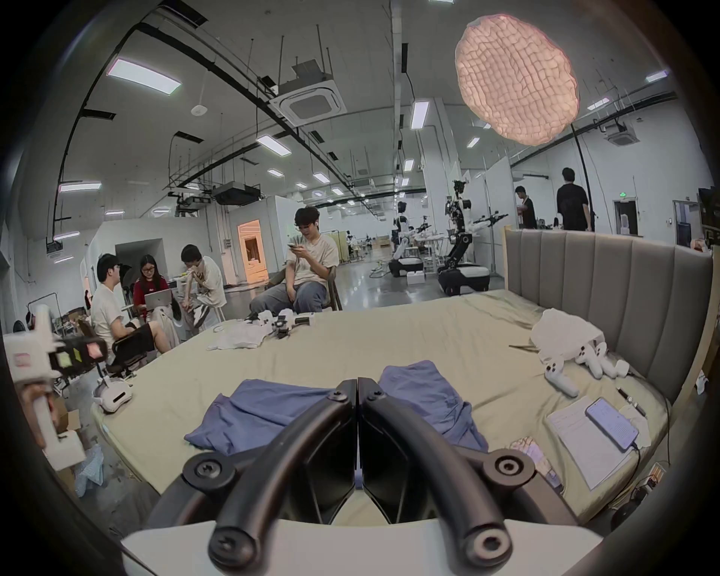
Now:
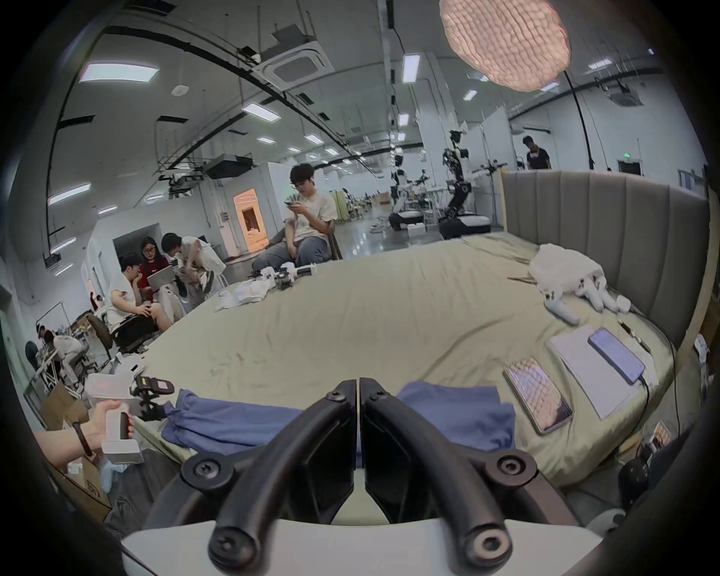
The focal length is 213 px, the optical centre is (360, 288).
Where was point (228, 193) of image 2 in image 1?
[233, 221]
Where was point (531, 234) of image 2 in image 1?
[533, 293]
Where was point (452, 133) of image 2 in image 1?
[456, 183]
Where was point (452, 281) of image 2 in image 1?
[453, 348]
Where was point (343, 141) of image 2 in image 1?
[349, 182]
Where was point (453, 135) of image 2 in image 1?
[456, 185]
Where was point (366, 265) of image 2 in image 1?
[366, 320]
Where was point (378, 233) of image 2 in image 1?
[377, 278]
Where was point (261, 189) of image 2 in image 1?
[266, 221]
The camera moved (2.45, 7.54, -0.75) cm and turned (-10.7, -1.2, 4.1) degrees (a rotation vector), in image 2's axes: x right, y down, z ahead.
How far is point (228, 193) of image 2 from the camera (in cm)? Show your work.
Match in image 1: (233, 221)
Lens distortion: too large to triangulate
Estimated depth ≈ 638.5 cm
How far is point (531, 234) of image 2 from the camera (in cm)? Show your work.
Match in image 1: (533, 293)
Lens distortion: too large to triangulate
Estimated depth ≈ 78.2 cm
